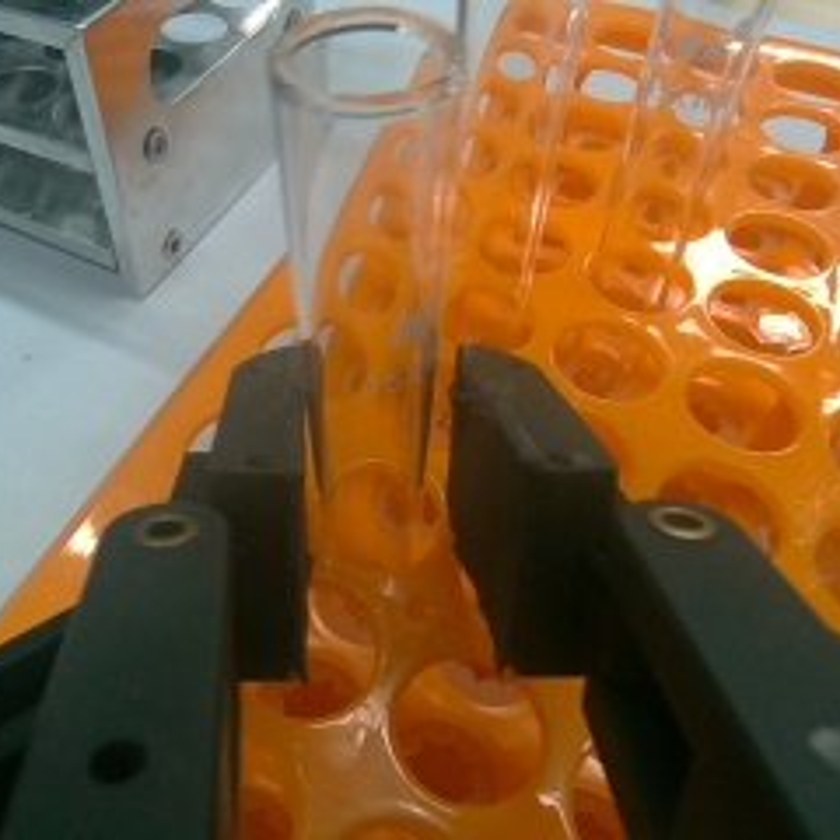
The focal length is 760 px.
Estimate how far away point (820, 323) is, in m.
0.135
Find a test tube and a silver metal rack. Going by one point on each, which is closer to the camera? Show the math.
Test tube: at (649, 211), depth ~ 15.6 cm
Silver metal rack: at (64, 113), depth ~ 17.9 cm
Compare the depths: 15.6 < 17.9
Closer to the camera: test tube
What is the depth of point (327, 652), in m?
0.100
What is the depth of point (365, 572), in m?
0.094
